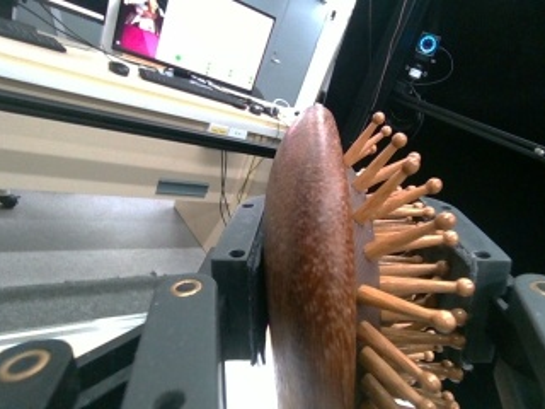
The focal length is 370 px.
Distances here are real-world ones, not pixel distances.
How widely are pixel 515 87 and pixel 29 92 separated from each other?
143.5 centimetres

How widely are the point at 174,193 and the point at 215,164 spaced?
203 millimetres

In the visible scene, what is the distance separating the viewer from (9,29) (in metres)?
1.248

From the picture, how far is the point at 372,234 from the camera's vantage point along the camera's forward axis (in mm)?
96

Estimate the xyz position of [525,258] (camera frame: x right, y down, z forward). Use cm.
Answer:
(76.5, 16.3, 104.8)

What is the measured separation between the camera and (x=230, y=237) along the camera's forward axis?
89mm

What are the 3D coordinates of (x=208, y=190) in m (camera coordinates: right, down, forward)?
(-0.268, -0.062, 1.601)

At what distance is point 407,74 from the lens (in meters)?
1.352

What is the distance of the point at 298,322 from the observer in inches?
2.71

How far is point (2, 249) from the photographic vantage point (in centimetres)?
144.8

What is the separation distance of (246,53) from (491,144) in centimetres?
111.1

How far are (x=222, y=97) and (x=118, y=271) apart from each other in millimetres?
831

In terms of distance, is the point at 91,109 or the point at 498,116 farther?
the point at 498,116

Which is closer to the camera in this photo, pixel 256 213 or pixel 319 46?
pixel 256 213

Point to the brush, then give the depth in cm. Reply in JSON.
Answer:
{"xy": [310, 282], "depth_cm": 6.8}

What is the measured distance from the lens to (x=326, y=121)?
90 millimetres

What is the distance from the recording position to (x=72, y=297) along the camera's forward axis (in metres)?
1.350

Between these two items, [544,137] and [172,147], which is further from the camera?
[172,147]

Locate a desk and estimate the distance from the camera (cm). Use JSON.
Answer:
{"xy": [72, 84], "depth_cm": 111.5}
